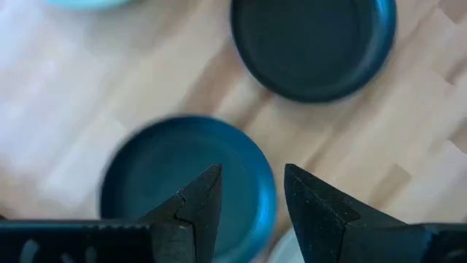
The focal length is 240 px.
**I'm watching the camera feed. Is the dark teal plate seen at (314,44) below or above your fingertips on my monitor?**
above

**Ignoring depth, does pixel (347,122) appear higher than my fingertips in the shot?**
yes

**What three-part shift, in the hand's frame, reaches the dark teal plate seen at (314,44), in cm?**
right 8.7 / up 6.0 / forward 21.6

